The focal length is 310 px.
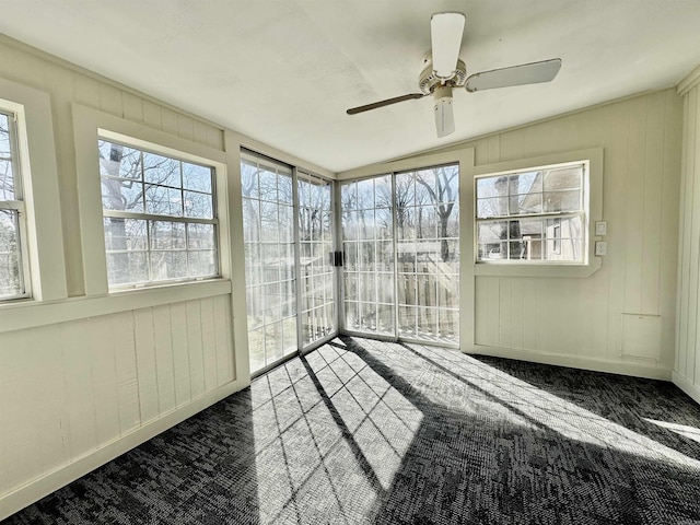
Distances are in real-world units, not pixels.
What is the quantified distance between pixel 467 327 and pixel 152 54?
376cm

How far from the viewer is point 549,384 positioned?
290 centimetres

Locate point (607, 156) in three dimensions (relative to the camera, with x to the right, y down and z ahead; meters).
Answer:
(2.52, -1.03, 3.04)

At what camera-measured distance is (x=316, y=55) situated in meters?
1.83

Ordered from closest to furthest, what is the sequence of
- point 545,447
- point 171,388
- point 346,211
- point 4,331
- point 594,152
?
point 4,331, point 545,447, point 171,388, point 594,152, point 346,211

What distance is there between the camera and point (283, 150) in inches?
134

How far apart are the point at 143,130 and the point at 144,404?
192cm

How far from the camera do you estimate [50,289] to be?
1736 mm

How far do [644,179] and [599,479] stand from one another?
8.83 ft

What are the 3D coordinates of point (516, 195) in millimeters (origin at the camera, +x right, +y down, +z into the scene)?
(1879, -758, 3500)

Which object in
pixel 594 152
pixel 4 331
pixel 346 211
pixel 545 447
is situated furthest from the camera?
pixel 346 211

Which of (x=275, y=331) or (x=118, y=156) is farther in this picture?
(x=275, y=331)

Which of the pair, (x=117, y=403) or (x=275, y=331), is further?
(x=275, y=331)

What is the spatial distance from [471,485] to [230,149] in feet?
10.1

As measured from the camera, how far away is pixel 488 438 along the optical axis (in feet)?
6.93

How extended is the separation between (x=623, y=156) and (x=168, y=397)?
454 cm

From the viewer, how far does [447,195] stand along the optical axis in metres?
3.84

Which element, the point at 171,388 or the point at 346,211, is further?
the point at 346,211

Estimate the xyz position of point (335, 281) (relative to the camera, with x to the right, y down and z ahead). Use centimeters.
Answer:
(-22, 28, 457)

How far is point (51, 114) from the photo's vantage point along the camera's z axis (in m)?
1.75

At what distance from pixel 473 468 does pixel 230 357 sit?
7.00ft

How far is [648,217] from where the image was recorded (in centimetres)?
292

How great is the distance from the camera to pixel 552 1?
155cm
